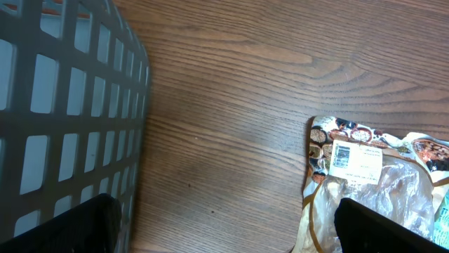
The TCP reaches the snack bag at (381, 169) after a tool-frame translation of 167 mm right, 75 mm down and 127 mm forward.
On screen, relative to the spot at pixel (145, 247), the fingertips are higher.
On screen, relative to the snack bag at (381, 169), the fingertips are lower.
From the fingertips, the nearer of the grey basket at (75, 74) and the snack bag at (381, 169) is the grey basket.
